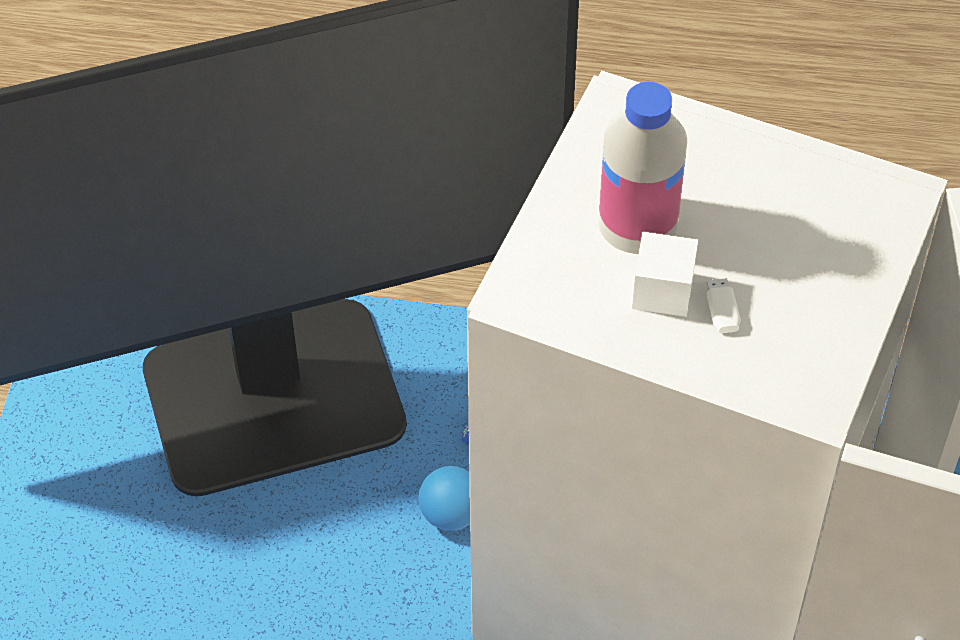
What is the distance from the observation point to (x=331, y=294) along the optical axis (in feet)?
6.056

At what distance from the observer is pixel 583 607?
1.674 meters

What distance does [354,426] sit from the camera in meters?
1.921

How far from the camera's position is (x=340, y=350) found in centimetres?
197.1

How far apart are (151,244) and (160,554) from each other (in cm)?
30.2

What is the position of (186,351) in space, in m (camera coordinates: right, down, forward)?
(-0.275, 0.029, 1.971)

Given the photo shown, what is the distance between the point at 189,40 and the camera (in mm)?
3100

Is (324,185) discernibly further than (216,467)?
No

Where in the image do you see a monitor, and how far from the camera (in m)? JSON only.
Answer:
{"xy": [271, 214], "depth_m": 1.734}

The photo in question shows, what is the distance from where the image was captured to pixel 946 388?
153.0 cm

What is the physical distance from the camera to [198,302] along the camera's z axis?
5.897ft

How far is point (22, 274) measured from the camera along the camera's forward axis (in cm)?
169.8

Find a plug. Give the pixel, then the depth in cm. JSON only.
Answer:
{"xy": [723, 306], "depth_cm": 141.3}

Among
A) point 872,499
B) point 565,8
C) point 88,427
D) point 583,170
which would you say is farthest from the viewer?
point 88,427

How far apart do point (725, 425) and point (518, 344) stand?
5.86 inches

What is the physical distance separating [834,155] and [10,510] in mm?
824

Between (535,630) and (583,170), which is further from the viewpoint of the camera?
(535,630)

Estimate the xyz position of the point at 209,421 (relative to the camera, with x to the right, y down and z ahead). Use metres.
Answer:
(-0.247, 0.093, 1.925)

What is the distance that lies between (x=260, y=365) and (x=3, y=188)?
1.224 ft
